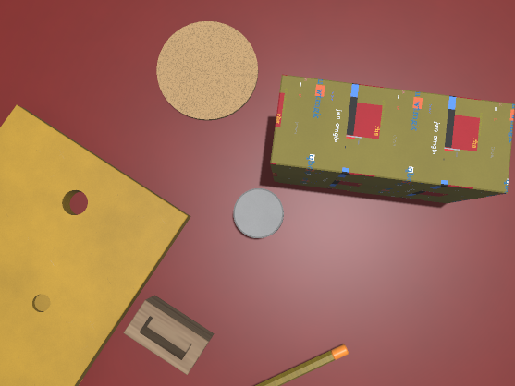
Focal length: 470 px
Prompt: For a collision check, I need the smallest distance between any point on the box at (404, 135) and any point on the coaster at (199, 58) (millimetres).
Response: 33

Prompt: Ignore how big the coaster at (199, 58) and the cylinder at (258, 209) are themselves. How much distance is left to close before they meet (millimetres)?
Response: 71

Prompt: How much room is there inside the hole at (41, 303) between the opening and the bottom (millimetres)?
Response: 4

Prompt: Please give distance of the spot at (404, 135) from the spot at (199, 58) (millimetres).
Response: 208

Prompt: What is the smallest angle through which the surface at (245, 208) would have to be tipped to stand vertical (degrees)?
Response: 90

